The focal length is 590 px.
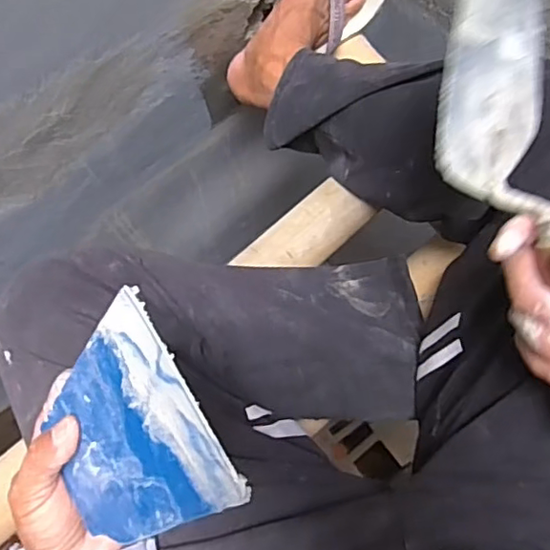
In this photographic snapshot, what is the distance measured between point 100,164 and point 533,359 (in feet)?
1.866

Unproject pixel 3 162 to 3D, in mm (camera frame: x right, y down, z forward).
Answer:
(-281, -118, 602)

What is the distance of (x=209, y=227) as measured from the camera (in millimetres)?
1225

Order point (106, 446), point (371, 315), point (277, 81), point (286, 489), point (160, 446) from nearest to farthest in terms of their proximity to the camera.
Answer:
point (160, 446) → point (106, 446) → point (286, 489) → point (371, 315) → point (277, 81)

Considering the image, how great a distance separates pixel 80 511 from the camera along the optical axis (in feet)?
1.163

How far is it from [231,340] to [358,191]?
0.707 feet

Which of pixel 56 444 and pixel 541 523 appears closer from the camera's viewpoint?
pixel 56 444

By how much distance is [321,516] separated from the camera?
0.424 m

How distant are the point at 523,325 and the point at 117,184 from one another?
614 mm

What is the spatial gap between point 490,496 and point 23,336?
1.079 ft

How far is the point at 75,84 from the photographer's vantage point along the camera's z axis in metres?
0.569

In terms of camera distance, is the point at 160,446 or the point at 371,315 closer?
the point at 160,446

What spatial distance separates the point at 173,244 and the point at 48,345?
761mm

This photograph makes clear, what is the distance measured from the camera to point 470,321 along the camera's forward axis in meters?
0.454

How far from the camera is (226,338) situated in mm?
455

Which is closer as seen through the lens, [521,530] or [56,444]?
[56,444]

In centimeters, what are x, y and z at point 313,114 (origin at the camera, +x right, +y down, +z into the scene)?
(3.9, -16.2, 57.1)

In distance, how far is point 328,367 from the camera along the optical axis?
1.593ft

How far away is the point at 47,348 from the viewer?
0.408 meters

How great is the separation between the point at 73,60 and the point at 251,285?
10.80 inches

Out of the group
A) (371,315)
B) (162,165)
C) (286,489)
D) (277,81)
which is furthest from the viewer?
(162,165)

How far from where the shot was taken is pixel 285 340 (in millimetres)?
471

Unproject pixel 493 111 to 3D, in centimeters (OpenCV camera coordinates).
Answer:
(12.5, -9.5, 32.8)
